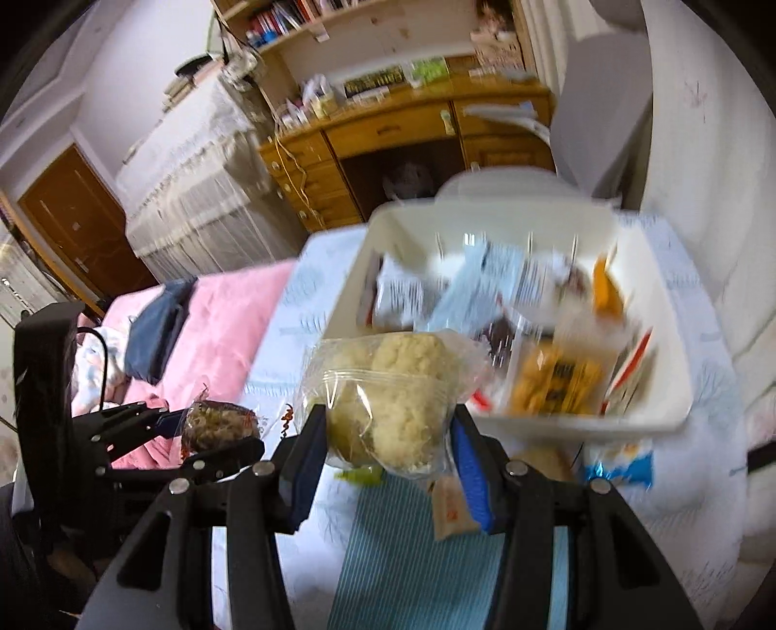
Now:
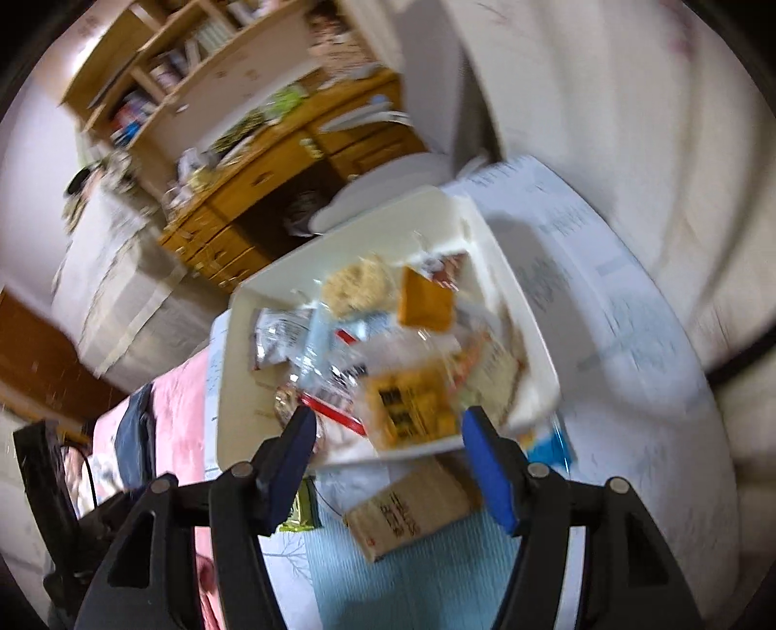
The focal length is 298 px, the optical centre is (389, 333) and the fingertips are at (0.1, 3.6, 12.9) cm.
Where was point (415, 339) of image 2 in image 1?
[600, 327]
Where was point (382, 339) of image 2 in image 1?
[571, 315]
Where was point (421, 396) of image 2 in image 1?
[588, 381]
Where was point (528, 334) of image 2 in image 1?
[662, 365]
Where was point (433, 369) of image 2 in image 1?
[608, 360]
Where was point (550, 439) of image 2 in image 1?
[644, 457]
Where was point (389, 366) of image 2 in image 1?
[575, 342]
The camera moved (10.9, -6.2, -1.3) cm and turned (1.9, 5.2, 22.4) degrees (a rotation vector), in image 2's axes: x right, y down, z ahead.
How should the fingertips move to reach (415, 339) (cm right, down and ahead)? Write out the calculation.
Match in image 1: (600, 327)
Lens distortion: too large to triangulate
Estimated depth ≈ 21.7 cm
Right of the camera = (x − centre x) × depth ÷ focal length = (415 − 389) × 21.7 ÷ 298 = 1.9 cm
Down from the camera = (y − centre y) × depth ÷ focal length = (339 − 333) × 21.7 ÷ 298 = 0.4 cm
From the fingertips = (right, down, depth) − fingertips = (1.9, 0.4, 21.7) − (0.1, 3.6, 12.9) = (1.8, -3.2, 8.8) cm
If I closed now, would that point be between the fingertips? no
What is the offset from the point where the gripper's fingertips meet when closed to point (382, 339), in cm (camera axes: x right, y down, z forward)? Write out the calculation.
Match in image 1: (571, 315)
Lens distortion: too large to triangulate
Estimated depth ≈ 22.6 cm
Right of the camera = (x − centre x) × depth ÷ focal length = (382 − 389) × 22.6 ÷ 298 = -0.5 cm
Down from the camera = (y − centre y) × depth ÷ focal length = (339 − 333) × 22.6 ÷ 298 = 0.5 cm
From the fingertips = (right, down, depth) − fingertips = (-0.5, 0.5, 22.6) − (0.1, 3.6, 12.9) = (-0.6, -3.1, 9.7) cm
If I closed now, would that point be between the fingertips? no
